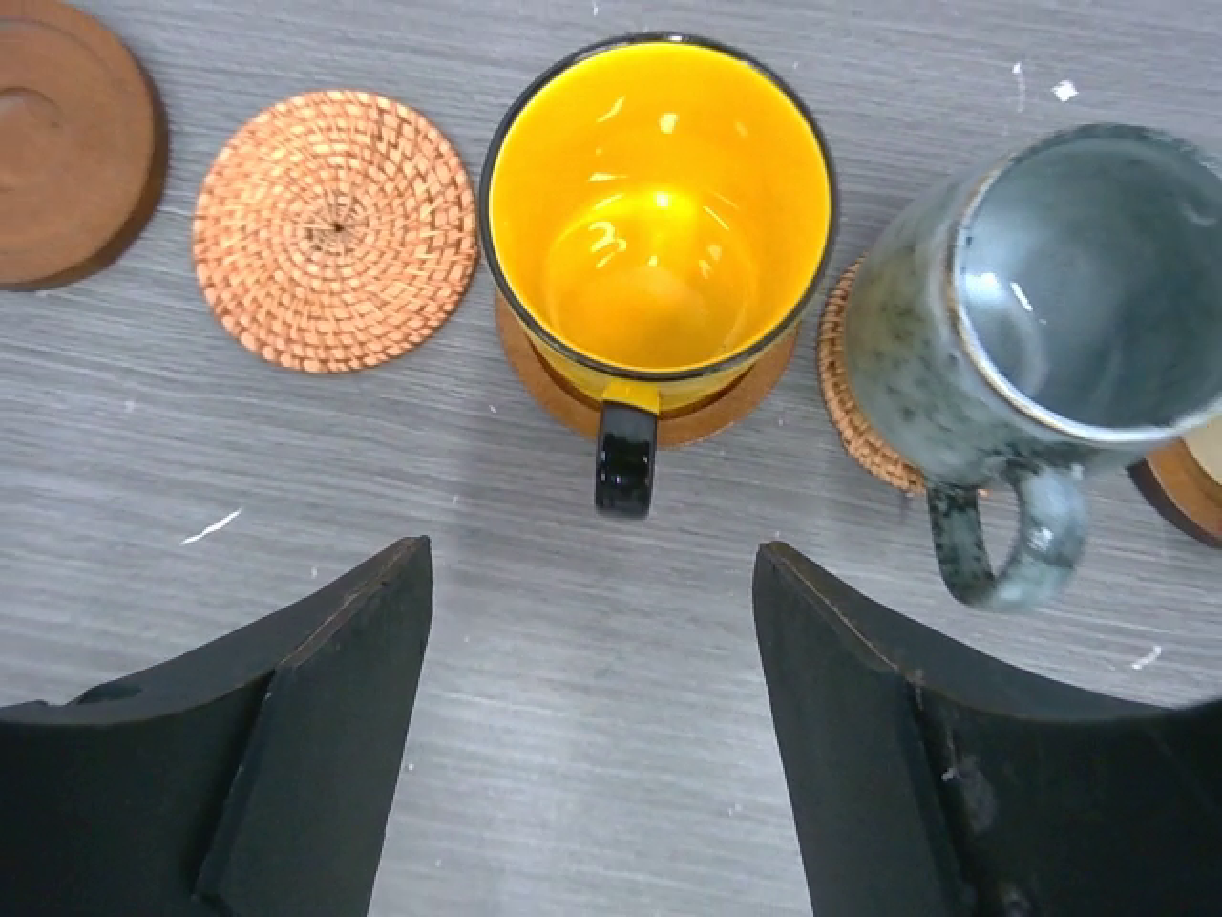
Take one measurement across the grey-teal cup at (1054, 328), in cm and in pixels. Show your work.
Real size ≈ 8.3 cm
Edge pixels: (968, 174), (1130, 464)
Size in the image = sqrt((1130 - 968)^2 + (464 - 174)^2) = 332 px
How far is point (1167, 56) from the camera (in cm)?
27.7
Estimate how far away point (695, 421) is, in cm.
26.2
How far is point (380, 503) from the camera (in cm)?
27.4
